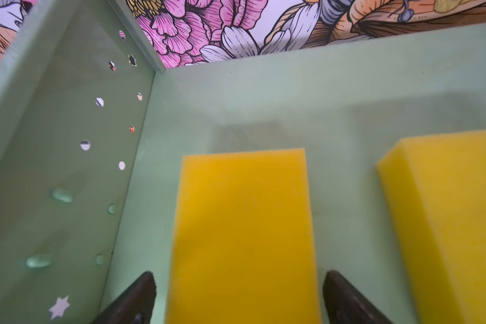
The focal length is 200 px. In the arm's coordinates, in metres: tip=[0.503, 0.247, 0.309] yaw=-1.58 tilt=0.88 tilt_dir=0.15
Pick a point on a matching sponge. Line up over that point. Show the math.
Matching sponge: at (458, 226)
Where the gripper would land: (244, 278)
Offset right in the image: about 0.092 m
Offset up in the image: about 0.021 m
Image right, in the arm's axes = (cos(yaw), sin(yaw)) = (cos(-1.58), sin(-1.58)) = (-0.009, -1.000)
Image up, in the arm's axes = (-sin(yaw), cos(yaw)) = (1.000, -0.009)
Move = offset right * image right + offset up * image up = 0.092 * (-0.009, -1.000) + 0.021 * (1.000, -0.009) = (0.020, -0.092) m
New position = tip + move = (0.503, 0.247) + (0.020, -0.092) = (0.523, 0.155) m
Length of the move = sqrt(0.020^2 + (-0.092)^2) = 0.094 m
Lined up to begin with (within 0.02 m)? 0.094 >= 0.02, so no
